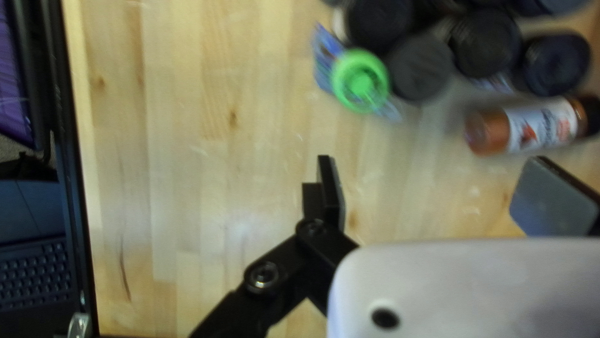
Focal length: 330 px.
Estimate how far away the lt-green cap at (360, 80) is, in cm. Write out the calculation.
Real size ≈ 3.7 cm
Edges: (338, 58), (384, 104)
Size in pixels = sqrt((384 - 338)^2 + (104 - 58)^2) = 65 px
Distance = focal length * real size / size in pixels = 330 * 3.7 / 65 = 18.8 cm
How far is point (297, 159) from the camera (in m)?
0.356
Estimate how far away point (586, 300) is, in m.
0.068
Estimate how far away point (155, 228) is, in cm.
38.3
